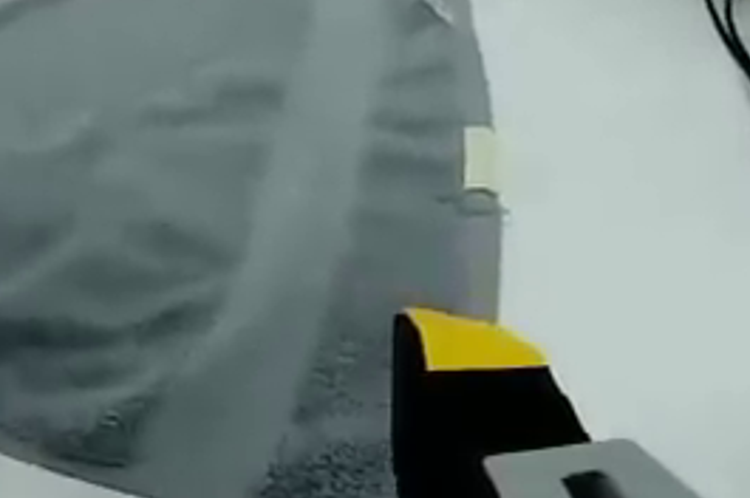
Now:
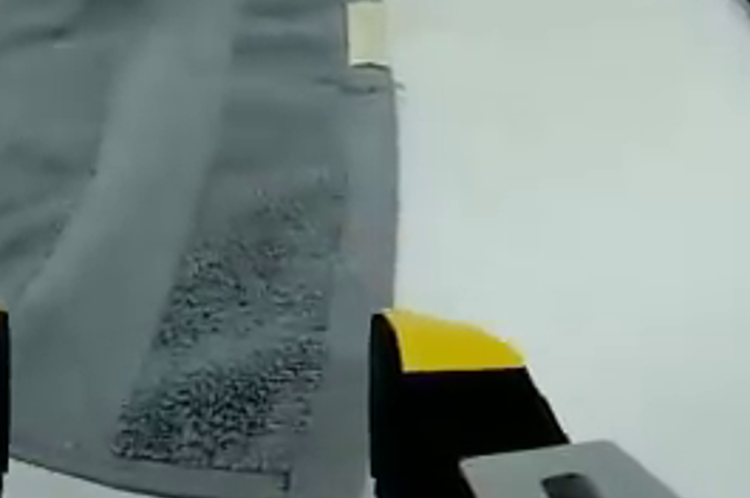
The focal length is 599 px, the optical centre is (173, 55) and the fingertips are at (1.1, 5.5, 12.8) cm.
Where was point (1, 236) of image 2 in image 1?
[154, 310]
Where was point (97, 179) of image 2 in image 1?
[244, 267]
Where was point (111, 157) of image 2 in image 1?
[256, 247]
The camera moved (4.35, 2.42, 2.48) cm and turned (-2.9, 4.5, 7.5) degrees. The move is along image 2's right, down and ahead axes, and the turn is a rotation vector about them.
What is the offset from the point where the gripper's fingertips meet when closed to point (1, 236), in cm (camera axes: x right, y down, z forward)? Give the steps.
Same point in image 1: (154, 310)
Lens distortion: too large to triangulate
Depth: about 18.0 cm
Right of the camera: about -5.5 cm
Down from the camera: about 5.8 cm
From the fingertips = (right, down, depth) - fingertips = (-5.5, 5.8, 18.0) - (1.1, 5.5, 12.8) = (-6.6, 0.3, 5.2) cm
Between the fingers? no
